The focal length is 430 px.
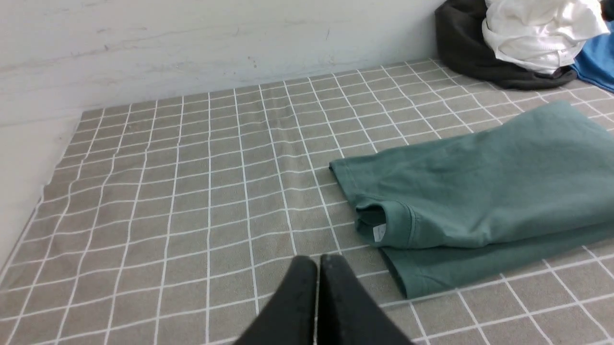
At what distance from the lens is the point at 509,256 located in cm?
42.0

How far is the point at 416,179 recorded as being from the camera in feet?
1.62

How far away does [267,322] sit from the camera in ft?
0.27

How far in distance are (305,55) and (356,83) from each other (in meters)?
0.12

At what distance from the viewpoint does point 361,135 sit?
0.65 m

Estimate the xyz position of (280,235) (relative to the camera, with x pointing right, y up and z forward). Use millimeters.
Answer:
(-32, -65, 492)

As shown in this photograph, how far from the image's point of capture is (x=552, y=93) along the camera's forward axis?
27.24 inches

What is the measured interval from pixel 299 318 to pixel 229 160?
56.1 centimetres

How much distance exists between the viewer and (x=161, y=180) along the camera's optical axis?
60.6 cm

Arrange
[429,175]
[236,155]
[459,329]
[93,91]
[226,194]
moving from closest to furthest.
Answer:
[459,329], [429,175], [226,194], [236,155], [93,91]

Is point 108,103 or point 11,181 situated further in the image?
point 108,103

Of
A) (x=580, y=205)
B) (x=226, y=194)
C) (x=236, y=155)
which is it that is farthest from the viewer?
(x=236, y=155)

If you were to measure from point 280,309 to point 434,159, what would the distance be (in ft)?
1.49

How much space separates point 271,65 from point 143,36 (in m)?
0.23

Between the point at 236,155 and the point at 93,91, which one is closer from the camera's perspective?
the point at 236,155

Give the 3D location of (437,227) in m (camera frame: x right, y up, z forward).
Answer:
(0.121, -0.047, 0.409)

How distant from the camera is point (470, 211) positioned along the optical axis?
452 millimetres

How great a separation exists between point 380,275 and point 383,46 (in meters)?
0.54

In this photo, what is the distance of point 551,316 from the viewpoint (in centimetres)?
38.2

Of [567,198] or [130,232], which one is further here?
[130,232]

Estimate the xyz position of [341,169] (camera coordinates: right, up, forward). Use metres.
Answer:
(0.043, 0.012, 0.565)

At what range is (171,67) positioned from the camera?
80.2cm

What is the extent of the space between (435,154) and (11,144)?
0.70 metres
